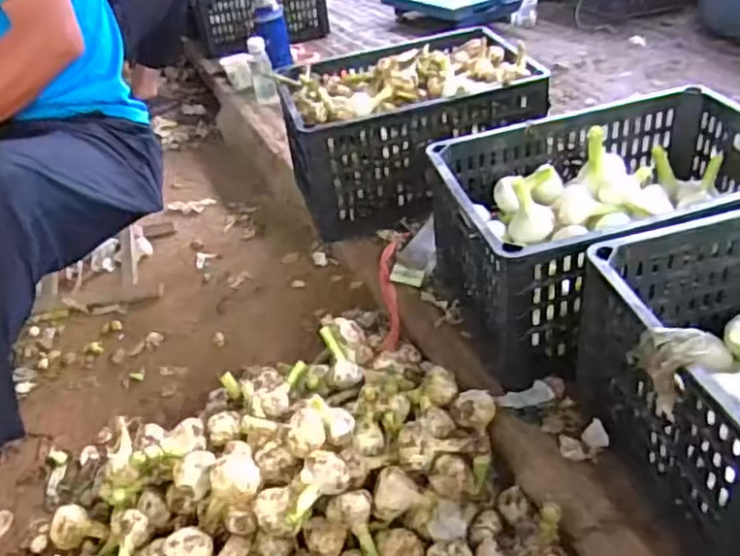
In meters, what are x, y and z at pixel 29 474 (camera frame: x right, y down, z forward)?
(-0.521, 0.300, 1.003)

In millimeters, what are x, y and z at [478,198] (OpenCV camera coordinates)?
(175, -128, 1054)

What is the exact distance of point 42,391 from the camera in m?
1.185

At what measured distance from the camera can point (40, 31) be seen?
40.43 inches

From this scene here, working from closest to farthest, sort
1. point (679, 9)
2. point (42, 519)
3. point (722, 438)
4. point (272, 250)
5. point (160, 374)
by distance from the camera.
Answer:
point (722, 438) < point (42, 519) < point (160, 374) < point (272, 250) < point (679, 9)

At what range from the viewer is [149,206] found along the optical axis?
3.907 ft

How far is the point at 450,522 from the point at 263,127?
1312 millimetres

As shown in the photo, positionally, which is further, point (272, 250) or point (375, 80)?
point (272, 250)

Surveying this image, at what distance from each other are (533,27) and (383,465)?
6.863ft

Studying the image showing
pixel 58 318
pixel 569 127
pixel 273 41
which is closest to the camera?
pixel 569 127

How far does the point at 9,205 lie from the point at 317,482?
572mm

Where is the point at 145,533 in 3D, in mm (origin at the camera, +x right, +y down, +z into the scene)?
(-274, 311, 800)

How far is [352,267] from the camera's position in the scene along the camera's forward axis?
1.334 meters

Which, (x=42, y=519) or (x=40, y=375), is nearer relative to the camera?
(x=42, y=519)

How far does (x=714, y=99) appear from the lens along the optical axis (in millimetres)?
1017

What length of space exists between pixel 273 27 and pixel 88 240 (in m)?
1.154

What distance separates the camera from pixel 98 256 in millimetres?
1518

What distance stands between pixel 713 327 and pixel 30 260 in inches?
36.88

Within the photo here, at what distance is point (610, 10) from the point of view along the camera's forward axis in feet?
7.945

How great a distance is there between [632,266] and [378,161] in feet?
1.847

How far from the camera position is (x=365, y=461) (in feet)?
2.610

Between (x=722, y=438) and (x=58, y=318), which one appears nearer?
(x=722, y=438)

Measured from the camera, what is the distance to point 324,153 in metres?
1.146
